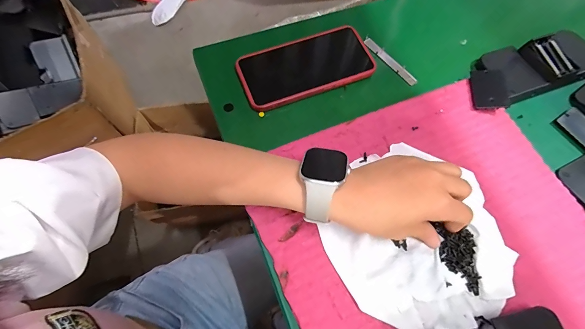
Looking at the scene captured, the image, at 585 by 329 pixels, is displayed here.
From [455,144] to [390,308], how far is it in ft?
0.651

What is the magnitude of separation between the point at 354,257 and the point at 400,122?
0.168 m

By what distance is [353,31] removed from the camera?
383 mm

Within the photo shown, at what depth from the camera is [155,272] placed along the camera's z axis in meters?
0.488

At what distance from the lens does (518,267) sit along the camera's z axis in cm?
29.9

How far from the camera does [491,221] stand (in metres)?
0.310

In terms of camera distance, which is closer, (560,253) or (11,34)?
(560,253)

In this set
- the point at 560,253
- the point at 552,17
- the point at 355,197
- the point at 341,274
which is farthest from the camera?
the point at 552,17

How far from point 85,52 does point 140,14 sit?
686mm

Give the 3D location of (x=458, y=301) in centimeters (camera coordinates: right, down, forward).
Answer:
(15.5, 12.8, 27.9)

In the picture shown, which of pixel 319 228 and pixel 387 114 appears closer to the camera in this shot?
pixel 319 228

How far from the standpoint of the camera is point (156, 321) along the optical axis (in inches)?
15.30

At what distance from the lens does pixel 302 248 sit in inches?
11.52

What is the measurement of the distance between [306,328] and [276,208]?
113 mm

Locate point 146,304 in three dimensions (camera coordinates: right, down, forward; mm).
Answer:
(-201, 193, 401)

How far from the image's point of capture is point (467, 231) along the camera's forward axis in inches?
11.75

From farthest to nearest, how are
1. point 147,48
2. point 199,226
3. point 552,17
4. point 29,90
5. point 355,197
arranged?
point 147,48 > point 199,226 > point 29,90 > point 552,17 > point 355,197

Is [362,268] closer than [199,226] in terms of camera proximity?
Yes

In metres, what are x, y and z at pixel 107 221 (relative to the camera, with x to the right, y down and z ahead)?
(-0.174, 0.054, 0.272)

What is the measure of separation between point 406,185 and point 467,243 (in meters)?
0.109

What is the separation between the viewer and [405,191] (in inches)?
9.66

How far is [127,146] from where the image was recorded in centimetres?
29.4

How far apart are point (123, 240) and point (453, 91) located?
1.051 m
